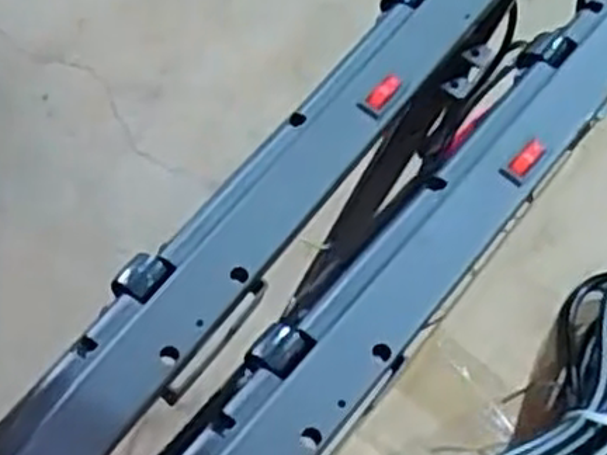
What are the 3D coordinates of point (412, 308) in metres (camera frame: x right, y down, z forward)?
(0.047, 0.036, 0.416)

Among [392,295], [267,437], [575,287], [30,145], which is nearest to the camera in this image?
[267,437]

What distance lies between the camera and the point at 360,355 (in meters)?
0.402

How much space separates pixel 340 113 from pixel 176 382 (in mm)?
165

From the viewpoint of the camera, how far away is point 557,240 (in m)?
0.597

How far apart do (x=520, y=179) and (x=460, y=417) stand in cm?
15.0

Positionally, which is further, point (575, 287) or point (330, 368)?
point (575, 287)

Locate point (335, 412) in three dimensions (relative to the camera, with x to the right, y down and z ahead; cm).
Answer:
(1.2, 7.7, 38.7)

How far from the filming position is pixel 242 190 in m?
0.443

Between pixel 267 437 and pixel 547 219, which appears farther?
pixel 547 219

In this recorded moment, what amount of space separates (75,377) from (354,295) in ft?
0.415

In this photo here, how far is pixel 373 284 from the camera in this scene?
0.418 m

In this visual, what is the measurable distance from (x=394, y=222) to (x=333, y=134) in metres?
0.057

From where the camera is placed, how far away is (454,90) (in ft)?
2.339

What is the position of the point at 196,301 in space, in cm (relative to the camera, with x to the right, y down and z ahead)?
(-4.8, 3.3, 40.7)

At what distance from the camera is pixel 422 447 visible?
52.0cm

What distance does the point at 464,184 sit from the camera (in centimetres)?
45.4

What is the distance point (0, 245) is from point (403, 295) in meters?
1.502

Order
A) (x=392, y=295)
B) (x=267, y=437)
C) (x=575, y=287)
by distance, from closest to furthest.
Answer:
(x=267, y=437) → (x=392, y=295) → (x=575, y=287)

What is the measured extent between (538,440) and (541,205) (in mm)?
176

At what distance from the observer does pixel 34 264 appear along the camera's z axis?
177.9 centimetres

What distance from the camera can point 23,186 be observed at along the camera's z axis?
178.6 cm
